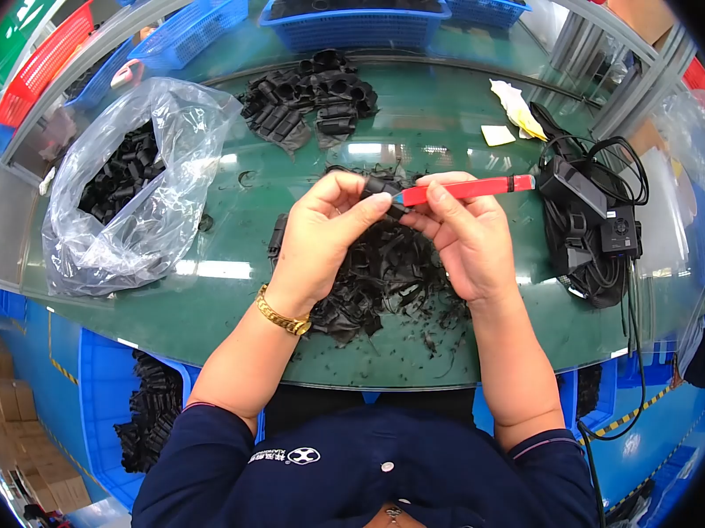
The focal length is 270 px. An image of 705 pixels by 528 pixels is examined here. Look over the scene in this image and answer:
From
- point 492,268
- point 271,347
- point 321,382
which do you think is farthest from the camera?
point 321,382

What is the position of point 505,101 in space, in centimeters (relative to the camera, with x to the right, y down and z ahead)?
(29.8, -30.8, 39.0)

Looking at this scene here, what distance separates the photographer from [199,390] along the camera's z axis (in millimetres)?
264

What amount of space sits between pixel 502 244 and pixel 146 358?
37.69 inches

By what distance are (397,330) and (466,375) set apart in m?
0.115

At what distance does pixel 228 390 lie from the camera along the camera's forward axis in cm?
25.3

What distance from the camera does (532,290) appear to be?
0.331 m

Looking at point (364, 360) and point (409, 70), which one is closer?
point (364, 360)

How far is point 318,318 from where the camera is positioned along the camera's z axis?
1.061 feet

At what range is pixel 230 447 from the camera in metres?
0.195

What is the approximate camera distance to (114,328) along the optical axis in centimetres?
36.7

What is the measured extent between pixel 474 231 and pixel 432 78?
555 mm

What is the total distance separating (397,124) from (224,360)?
81.7cm

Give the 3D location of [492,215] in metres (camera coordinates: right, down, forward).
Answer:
(0.126, -0.043, 0.217)

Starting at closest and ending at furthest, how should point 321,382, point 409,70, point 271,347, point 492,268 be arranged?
1. point 492,268
2. point 271,347
3. point 321,382
4. point 409,70

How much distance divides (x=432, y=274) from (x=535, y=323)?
0.183 meters

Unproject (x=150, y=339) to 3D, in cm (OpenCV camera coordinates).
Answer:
(-35.2, 13.8, 36.6)

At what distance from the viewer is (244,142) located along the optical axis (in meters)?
0.474

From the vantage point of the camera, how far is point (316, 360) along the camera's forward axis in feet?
1.093

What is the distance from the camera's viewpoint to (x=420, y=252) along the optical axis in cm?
33.8

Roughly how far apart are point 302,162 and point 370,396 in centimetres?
47.8

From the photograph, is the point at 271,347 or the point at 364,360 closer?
the point at 271,347

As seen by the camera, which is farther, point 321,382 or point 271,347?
point 321,382
